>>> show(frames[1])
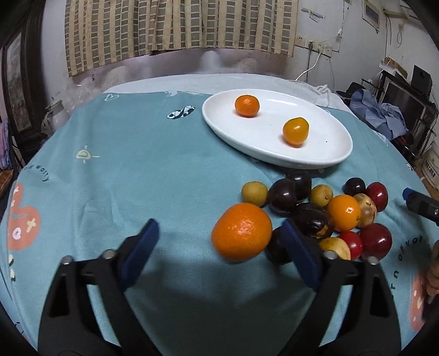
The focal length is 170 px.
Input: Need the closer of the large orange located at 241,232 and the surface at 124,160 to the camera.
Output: large orange located at 241,232
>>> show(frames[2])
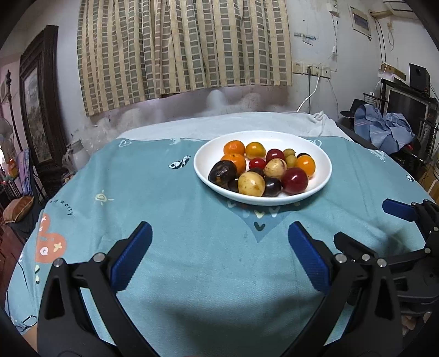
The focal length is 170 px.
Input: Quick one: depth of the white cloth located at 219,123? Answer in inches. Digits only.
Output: 22.6
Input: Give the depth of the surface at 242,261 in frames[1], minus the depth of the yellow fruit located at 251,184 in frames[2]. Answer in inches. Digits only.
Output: -4.0
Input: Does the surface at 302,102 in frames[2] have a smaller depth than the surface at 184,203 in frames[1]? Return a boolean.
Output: False
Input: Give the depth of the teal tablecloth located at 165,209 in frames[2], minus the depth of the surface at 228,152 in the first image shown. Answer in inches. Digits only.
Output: 1.5
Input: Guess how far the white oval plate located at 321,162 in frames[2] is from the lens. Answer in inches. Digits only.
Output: 11.0
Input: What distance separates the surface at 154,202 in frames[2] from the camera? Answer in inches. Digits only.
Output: 10.2
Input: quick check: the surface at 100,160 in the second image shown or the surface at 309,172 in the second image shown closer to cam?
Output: surface at 309,172 in the second image shown
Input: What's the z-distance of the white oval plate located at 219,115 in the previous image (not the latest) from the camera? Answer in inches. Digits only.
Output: 10.7
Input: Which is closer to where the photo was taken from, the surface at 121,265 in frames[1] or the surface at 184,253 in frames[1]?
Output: surface at 121,265 in frames[1]
